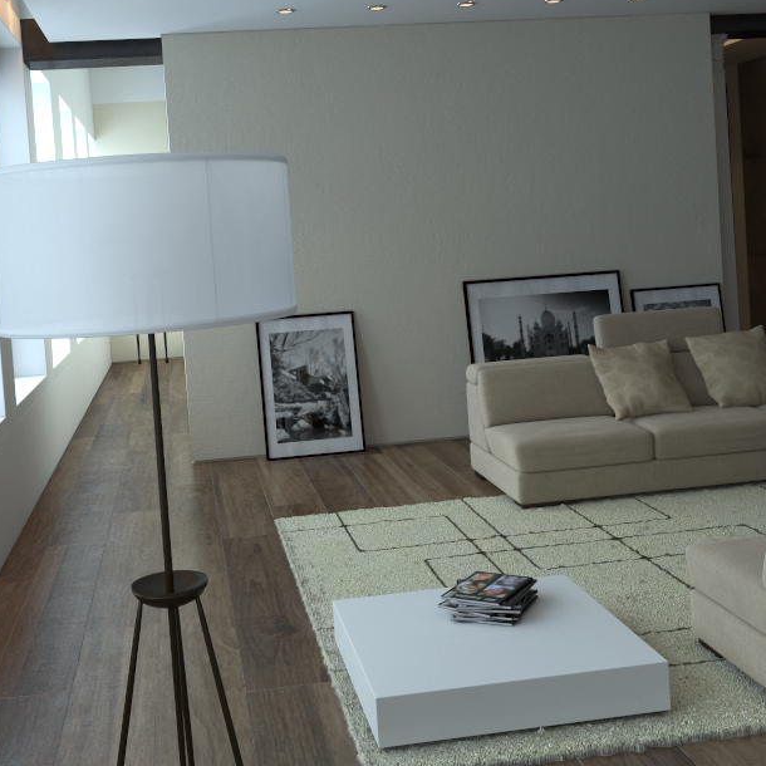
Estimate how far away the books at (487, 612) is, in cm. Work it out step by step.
Opposite edges: (439, 605), (537, 590)
Real span ≈ 35.2 cm
Span in pixels = √((537 - 439)² + (605 - 590)²) = 99 px
Focal length ≈ 1110 px
Distance = focal length · real span / span in pixels = 1110 · 35.2 / 99 = 394.7 cm
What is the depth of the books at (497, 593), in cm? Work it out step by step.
Opposite edges: (441, 594), (526, 594)
Real span ≈ 29.9 cm
Span in pixels = 526 - 441 = 85 px
Distance = focal length · real span / span in pixels = 1110 · 29.9 / 85 = 390.5 cm
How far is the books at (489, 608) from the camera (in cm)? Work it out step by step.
Opposite edges: (454, 610), (537, 596)
Real span ≈ 29.6 cm
Span in pixels = √((537 - 454)² + (610 - 596)²) = 84 px
Distance = focal length · real span / span in pixels = 1110 · 29.6 / 84 = 391.1 cm
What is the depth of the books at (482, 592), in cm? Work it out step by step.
Opposite edges: (440, 605), (534, 579)
Real span ≈ 34.4 cm
Span in pixels = √((534 - 440)² + (605 - 579)²) = 98 px
Distance = focal length · real span / span in pixels = 1110 · 34.4 / 98 = 389.6 cm
